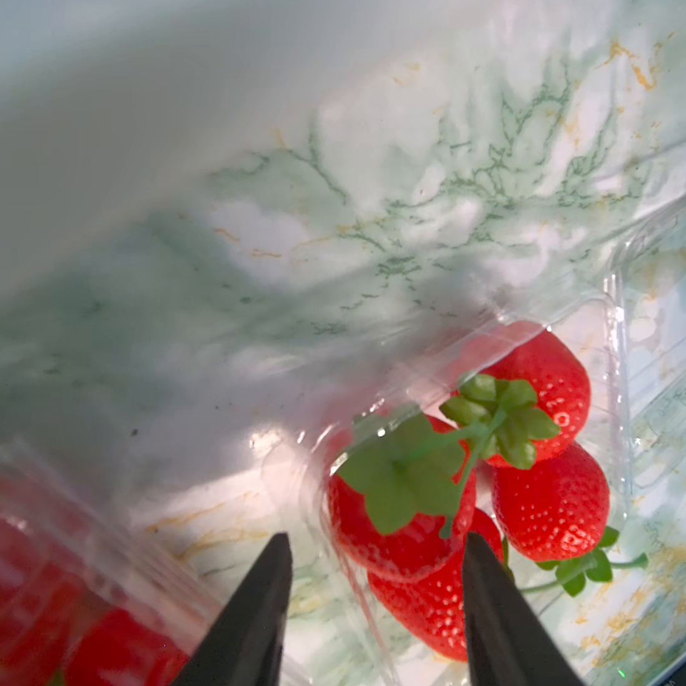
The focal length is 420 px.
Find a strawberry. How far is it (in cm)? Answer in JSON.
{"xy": [555, 499], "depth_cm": 13.3}
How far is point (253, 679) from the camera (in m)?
0.070
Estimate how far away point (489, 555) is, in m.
0.086
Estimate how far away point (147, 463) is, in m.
0.100
